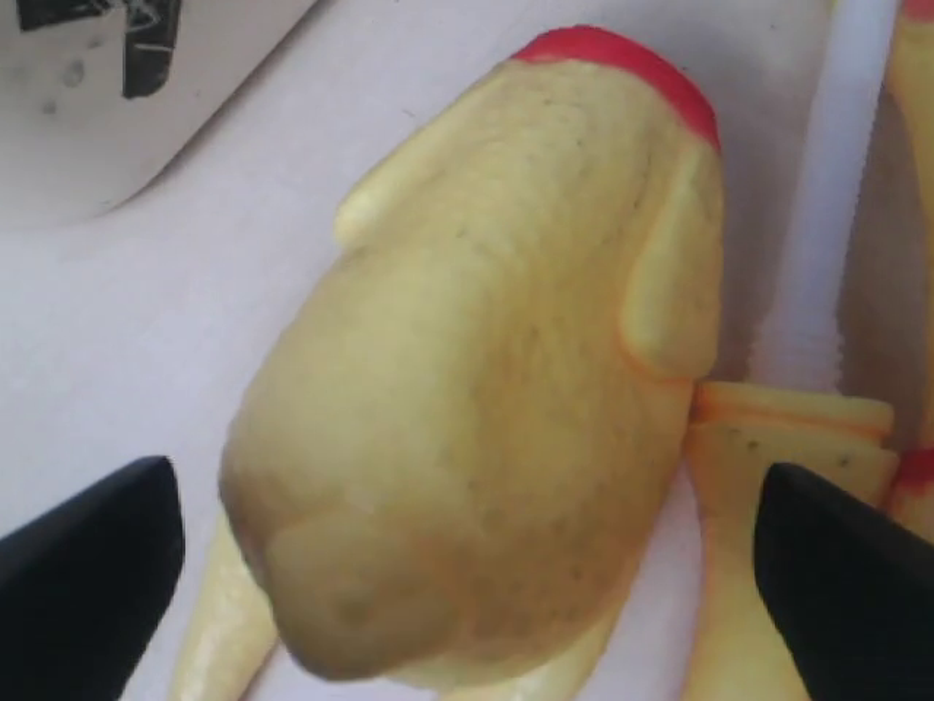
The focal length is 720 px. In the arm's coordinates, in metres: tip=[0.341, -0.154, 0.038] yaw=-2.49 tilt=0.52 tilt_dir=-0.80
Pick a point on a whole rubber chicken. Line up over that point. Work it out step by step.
Whole rubber chicken: pixel (453, 453)
Going straight down, the gripper lands at: (475, 509)
Error right in the picture ~ -0.003 m
Error up in the picture ~ 0.010 m
Picture right, in the arm's axes = (cos(yaw), sin(yaw)) = (cos(-2.49), sin(-2.49)) = (-0.795, -0.606)
Picture up, in the arm's axes = (-sin(yaw), cos(yaw)) = (0.606, -0.795)
Move = error right * picture right + error up * picture up = -0.003 * (-0.795, -0.606) + 0.010 * (0.606, -0.795) = (0.008, -0.006) m
Target = tip + move = (0.341, -0.154) + (0.008, -0.006) = (0.349, -0.160) m
Distance to move = sqrt(0.008**2 + (-0.006)**2) = 0.010 m
Already lined up (within 0.02 m)? 0.010 < 0.02, so yes
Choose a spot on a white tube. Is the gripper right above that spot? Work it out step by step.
White tube: pixel (796, 346)
Going straight down, the gripper lands at: (475, 509)
Error right in the picture ~ 0.064 m
Error up in the picture ~ 0.030 m
Picture right, in the arm's axes = (cos(yaw), sin(yaw)) = (cos(-2.49), sin(-2.49)) = (-0.795, -0.606)
Picture up, in the arm's axes = (-sin(yaw), cos(yaw)) = (0.606, -0.795)
Move = error right * picture right + error up * picture up = 0.064 * (-0.795, -0.606) + 0.030 * (0.606, -0.795) = (-0.033, -0.063) m
Target = tip + move = (0.341, -0.154) + (-0.033, -0.063) = (0.308, -0.217) m
Distance to move = sqrt((-0.033)**2 + (-0.063)**2) = 0.071 m
Lined up (within 0.02 m)? 0.071 >= 0.02, so no
